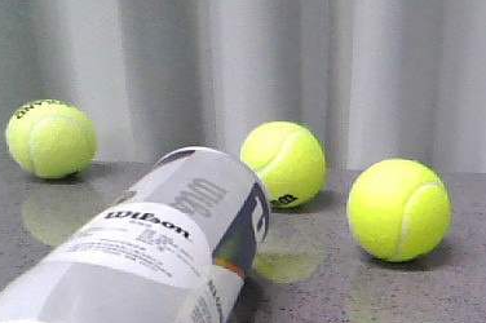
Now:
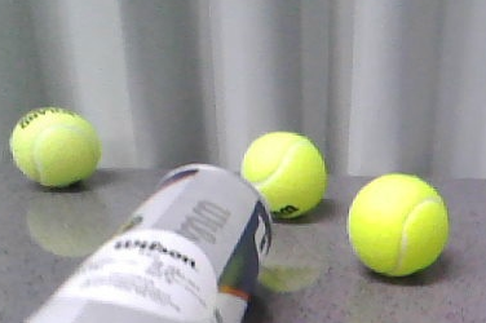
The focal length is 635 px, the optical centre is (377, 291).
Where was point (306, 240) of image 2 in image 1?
[305, 229]
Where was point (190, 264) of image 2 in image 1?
[184, 234]
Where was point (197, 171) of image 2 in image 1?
[193, 151]
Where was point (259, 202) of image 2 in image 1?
[256, 184]
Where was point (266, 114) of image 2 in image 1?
[266, 111]
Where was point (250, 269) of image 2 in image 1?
[246, 246]
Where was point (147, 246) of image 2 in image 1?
[140, 216]
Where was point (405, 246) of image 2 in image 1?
[405, 229]
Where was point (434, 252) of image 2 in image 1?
[436, 236]
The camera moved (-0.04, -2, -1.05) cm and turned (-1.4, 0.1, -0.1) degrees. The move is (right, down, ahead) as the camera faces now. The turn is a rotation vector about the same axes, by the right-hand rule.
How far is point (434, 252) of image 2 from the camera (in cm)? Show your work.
Match in image 1: (436, 236)
Lens distortion: small
Without the rotation = (436, 236) rotated by (1.4, -0.1, 0.1) degrees = (435, 220)
Shift in y = 220 − 252 = -32 px
Pixels from centre = 220 − 291 = -71 px
Depth = (focal length × move down − pixels from centre × move ahead) / shift = (635 × (-2) − (-71) × (-1.05)) / (-32) = (-1270 − 74.55) / (-32) = -1344.55 / (-32) = 42.0 cm
